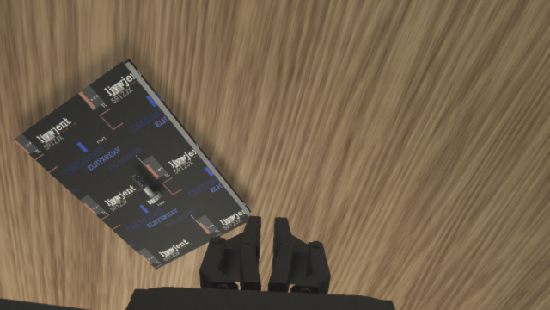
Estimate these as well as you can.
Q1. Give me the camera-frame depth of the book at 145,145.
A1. 283 mm

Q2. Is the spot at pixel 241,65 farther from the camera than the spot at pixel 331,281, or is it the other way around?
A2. the spot at pixel 331,281

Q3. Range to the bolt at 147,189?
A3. 294 mm

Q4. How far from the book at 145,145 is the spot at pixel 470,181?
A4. 345 mm

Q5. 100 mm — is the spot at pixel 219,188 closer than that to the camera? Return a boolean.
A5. false

